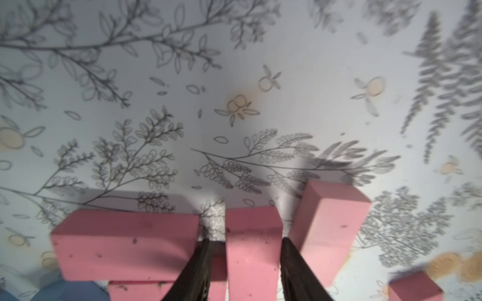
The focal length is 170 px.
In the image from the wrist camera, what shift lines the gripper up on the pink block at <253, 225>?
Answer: Move 0 centimeters to the right and 2 centimeters up.
